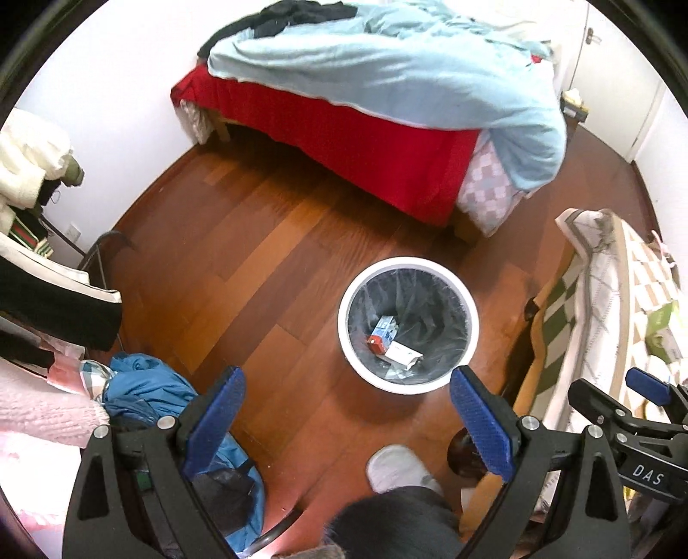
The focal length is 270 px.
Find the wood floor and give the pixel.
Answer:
(258, 258)

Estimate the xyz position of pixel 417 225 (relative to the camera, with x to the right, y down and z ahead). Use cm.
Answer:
(23.4, -21.7, 83.0)

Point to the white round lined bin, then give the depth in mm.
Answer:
[344, 320], 438 mm

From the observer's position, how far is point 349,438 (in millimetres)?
584

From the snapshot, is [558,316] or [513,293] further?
[513,293]

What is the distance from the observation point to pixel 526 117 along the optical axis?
31.7cm

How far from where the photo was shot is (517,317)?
0.67m

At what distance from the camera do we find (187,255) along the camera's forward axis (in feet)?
2.84

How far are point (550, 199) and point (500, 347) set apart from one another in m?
0.76

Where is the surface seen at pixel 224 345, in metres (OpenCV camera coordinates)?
(-0.358, 0.160, 0.709)

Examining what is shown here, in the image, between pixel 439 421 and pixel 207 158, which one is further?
pixel 207 158

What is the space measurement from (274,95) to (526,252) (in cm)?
98.7

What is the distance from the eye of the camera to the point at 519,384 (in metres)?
0.59

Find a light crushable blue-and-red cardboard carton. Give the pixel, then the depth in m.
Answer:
(383,333), 0.600 m

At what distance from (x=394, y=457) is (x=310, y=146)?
0.92m

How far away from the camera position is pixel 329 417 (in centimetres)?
61.1

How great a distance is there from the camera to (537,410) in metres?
0.30

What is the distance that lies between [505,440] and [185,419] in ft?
0.34

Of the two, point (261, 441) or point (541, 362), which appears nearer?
point (541, 362)

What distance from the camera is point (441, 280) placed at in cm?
47.0
